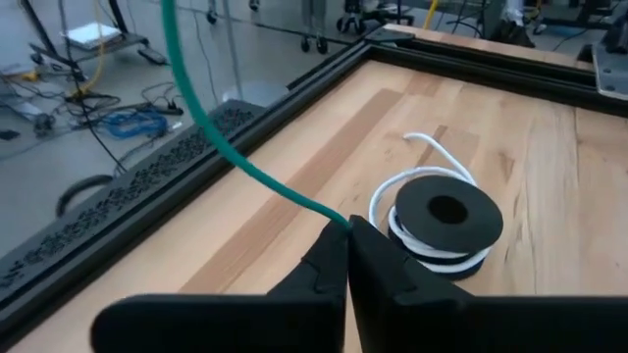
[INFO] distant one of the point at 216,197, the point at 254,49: the point at 254,49
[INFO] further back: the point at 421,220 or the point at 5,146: the point at 5,146
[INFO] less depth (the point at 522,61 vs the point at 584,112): the point at 584,112
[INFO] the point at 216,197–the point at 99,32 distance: 2582 millimeters
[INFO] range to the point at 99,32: 2165 millimeters
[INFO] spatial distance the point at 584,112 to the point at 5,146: 2191 millimeters
